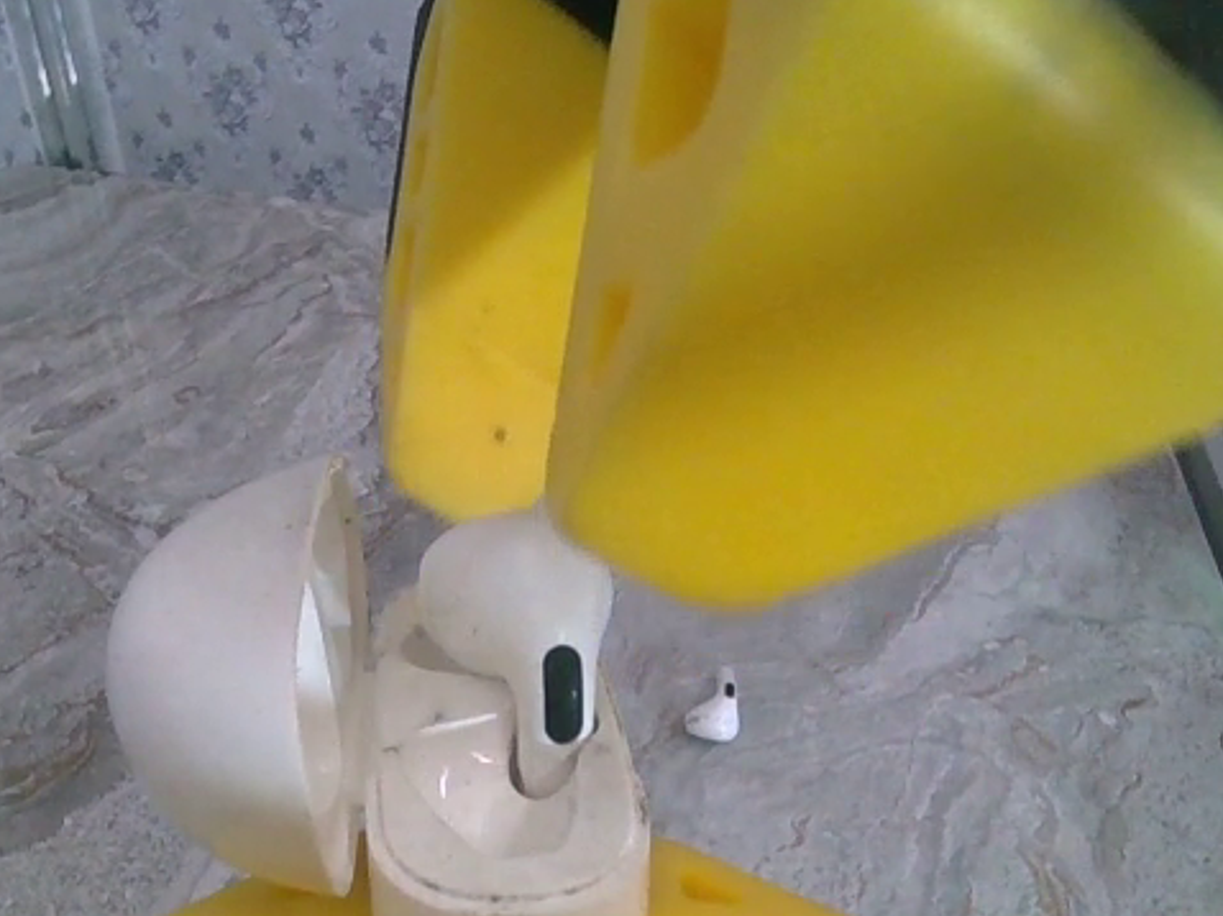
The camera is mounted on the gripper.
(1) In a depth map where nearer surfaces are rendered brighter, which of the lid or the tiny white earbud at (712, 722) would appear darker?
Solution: the tiny white earbud
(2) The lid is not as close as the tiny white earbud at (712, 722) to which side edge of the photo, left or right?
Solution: right
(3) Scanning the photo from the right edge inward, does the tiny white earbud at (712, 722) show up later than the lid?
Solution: no
